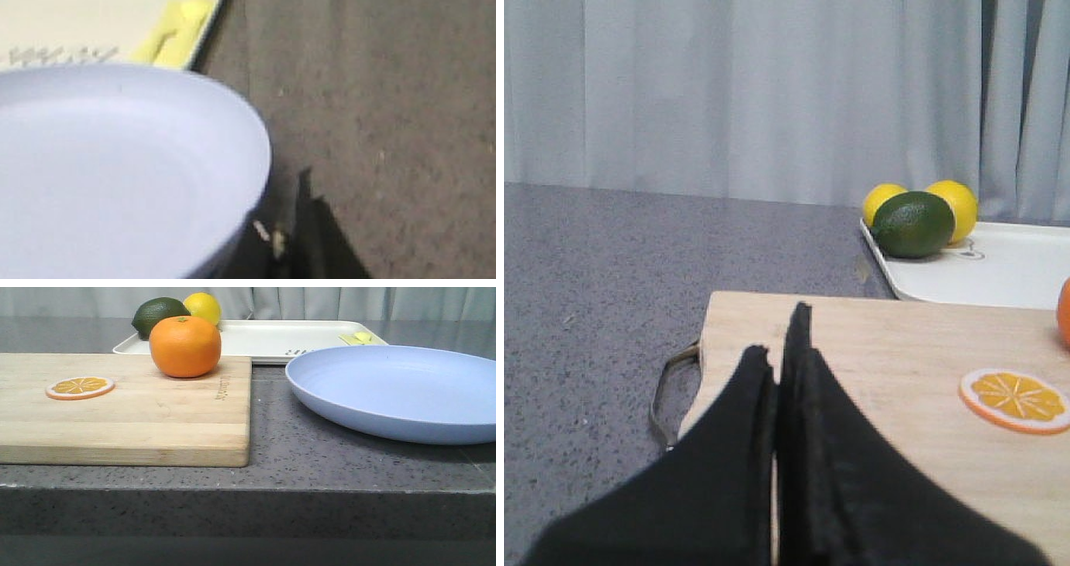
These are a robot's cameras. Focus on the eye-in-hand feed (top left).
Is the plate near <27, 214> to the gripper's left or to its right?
Left
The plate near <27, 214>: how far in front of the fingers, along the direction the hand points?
18.4cm
